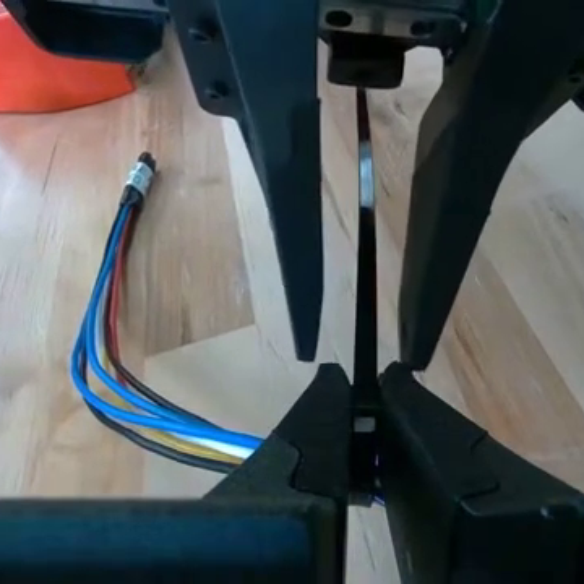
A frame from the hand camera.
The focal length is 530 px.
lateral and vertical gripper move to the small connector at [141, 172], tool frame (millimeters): 96 left, then 24 up
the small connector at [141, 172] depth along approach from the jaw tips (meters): 0.175
